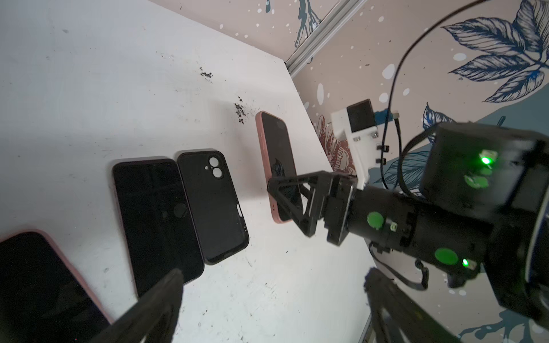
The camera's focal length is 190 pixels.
### Quick one: is the bare phone right or left of the gripper in the frame?
left

### which way should the gripper go, right or left, to give the empty black case at (212, 205) more room?
right

